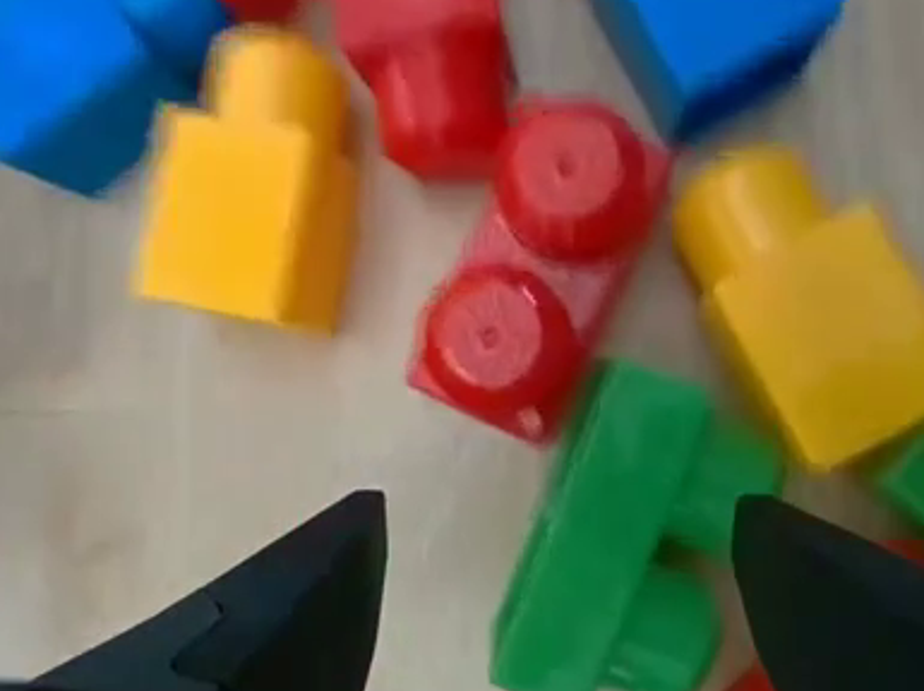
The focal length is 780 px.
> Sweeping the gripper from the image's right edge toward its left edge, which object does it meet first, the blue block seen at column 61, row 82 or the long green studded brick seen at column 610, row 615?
The long green studded brick
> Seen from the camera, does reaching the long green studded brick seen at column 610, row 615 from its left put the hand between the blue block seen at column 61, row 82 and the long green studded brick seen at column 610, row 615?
Yes
